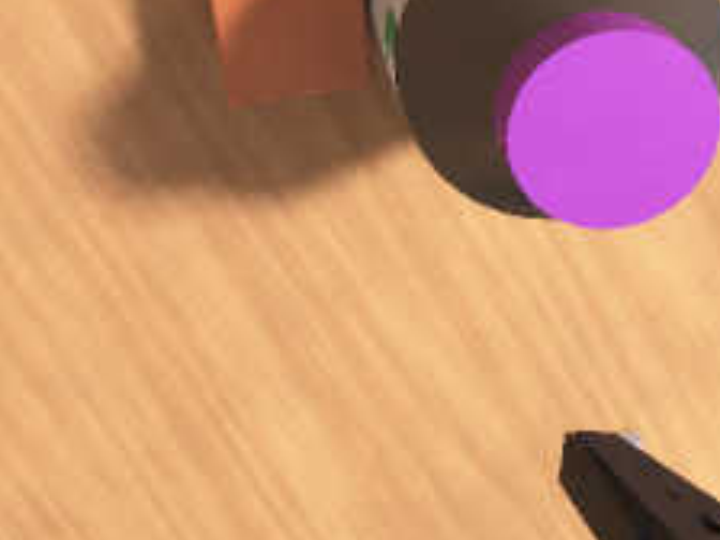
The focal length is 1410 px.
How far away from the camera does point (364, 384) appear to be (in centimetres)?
36.3

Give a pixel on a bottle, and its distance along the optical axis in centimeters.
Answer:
[548, 43], 21.6 centimeters

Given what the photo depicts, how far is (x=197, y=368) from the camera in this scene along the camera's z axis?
35.9 cm

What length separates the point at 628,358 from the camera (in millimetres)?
365

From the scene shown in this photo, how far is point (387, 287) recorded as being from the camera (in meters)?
0.35

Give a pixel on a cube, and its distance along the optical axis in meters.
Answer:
[287, 11], 0.295 meters

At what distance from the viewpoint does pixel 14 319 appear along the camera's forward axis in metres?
0.35

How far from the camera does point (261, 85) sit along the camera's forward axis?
30.1 centimetres
